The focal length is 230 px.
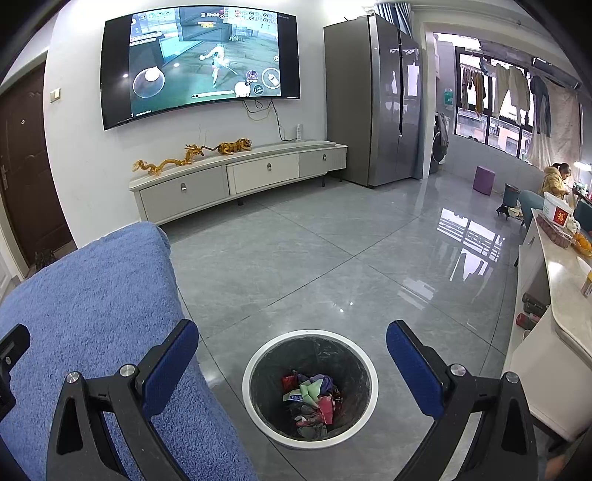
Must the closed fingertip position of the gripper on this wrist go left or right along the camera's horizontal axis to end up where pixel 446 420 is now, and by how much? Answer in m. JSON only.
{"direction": "right", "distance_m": 0.044}

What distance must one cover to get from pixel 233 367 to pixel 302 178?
1568 millimetres

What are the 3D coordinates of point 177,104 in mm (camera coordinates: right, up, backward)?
(-756, 1014, -1103)

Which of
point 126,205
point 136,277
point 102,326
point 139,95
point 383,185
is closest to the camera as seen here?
point 102,326

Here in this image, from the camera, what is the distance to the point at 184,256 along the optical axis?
1.167 metres

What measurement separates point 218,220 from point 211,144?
0.594 metres

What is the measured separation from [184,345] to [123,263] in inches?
13.77

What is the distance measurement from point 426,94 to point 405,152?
85.2 cm

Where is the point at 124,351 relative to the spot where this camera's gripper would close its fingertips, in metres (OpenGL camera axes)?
(-0.190, -0.069, -0.060)

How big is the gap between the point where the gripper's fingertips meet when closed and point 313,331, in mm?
355

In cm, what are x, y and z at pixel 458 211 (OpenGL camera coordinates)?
(154.8, 43.1, -167.7)

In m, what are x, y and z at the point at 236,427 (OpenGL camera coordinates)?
(-0.152, -0.468, -0.487)

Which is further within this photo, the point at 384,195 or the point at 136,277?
the point at 384,195

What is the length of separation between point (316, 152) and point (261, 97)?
0.668 metres

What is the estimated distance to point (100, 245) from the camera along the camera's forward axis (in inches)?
14.91

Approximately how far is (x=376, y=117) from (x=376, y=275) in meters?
1.448

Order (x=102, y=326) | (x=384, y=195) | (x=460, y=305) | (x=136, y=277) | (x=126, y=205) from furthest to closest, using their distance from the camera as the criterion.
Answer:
(x=384, y=195), (x=126, y=205), (x=460, y=305), (x=136, y=277), (x=102, y=326)

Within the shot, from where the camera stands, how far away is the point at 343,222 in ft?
4.744

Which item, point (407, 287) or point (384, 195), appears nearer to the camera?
point (407, 287)

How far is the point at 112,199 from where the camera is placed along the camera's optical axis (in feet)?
3.886

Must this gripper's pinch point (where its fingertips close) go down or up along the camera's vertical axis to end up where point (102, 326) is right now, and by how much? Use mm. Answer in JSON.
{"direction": "down", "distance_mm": 54}

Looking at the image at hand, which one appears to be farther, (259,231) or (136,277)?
(259,231)

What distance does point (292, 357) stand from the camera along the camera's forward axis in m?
0.476

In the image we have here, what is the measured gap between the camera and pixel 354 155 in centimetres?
193.9

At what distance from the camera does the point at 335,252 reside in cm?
116.5

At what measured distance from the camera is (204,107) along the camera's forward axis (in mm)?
1287

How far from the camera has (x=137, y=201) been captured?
1.100 m
